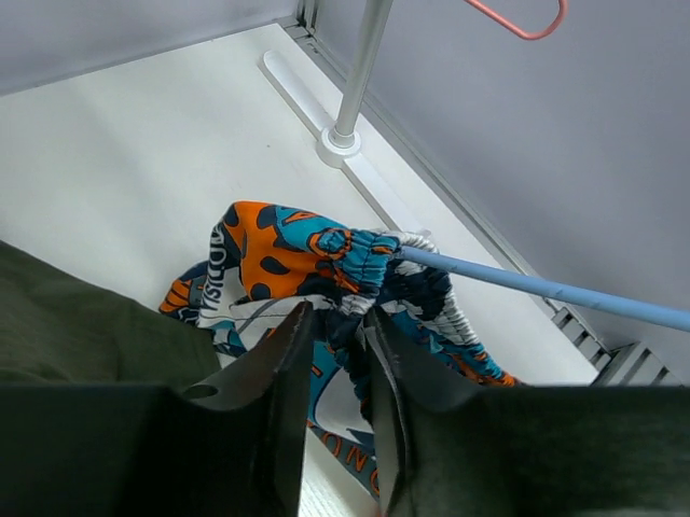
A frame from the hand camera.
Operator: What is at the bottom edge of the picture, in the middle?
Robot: Gripper
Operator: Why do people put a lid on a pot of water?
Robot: A lid traps heat so the water boils faster.
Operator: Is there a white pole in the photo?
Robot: Yes, a white pole stands near the top of the photo.
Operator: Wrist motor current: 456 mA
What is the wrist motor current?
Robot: The wrist motor current is 456 mA.
Operator: The spot at pixel (422, 187) — depth?
Robot: Approximately 590 millimeters.
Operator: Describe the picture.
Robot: Dark jaws are over a colorful patterned garment beside a light blue rod, with olive fabric on the left and a white surface beneath.
Operator: Where along the depth axis is the shorts at (291, 242), counting from the camera?
Robot: Approximately 153 millimeters.
